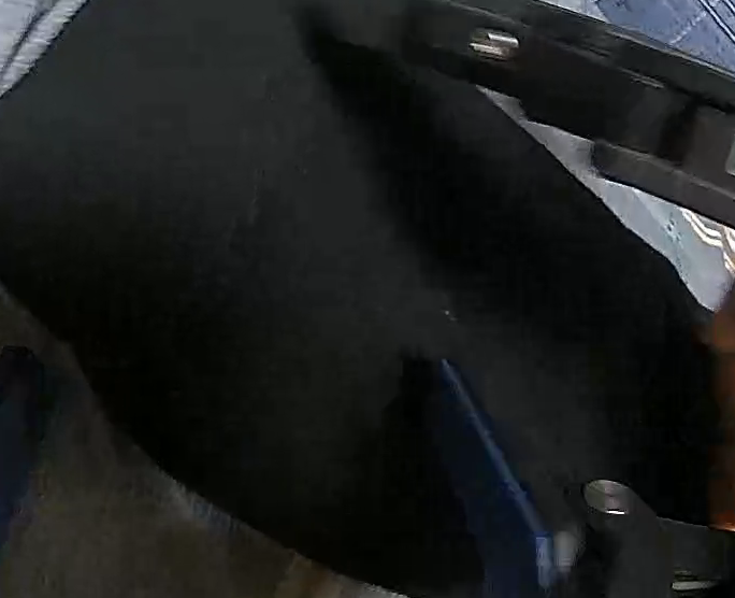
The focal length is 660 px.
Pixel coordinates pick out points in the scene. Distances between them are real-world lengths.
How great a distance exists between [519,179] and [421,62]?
7.1cm

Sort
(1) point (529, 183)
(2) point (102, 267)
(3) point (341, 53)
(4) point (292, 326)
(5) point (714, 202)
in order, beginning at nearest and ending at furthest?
(5) point (714, 202) → (2) point (102, 267) → (4) point (292, 326) → (3) point (341, 53) → (1) point (529, 183)

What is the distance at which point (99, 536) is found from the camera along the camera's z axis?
11.6 cm

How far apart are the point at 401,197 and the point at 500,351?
4.7 cm

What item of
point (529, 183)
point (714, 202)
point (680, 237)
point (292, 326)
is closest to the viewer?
point (714, 202)

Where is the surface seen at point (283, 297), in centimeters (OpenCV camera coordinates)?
(-1.6, 0.0, 12.8)

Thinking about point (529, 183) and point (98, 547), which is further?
point (529, 183)

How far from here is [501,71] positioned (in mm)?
110

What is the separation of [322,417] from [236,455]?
0.061 ft

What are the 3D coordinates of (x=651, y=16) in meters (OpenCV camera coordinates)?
(0.227, -0.201, 0.440)

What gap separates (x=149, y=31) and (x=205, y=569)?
0.112 m

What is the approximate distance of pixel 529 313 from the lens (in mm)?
176

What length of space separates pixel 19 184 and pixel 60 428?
48 millimetres

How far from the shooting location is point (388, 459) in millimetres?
137

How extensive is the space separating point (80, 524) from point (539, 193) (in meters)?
0.149

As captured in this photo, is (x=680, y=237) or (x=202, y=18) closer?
(x=202, y=18)

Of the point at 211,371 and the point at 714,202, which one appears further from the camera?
the point at 211,371

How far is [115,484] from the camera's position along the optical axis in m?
0.121

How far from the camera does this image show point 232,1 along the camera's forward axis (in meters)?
0.134

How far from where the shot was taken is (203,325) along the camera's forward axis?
119 millimetres

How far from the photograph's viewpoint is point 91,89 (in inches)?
4.31

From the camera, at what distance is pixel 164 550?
124mm

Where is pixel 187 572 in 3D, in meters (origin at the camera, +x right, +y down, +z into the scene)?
(-0.035, 0.058, 0.126)
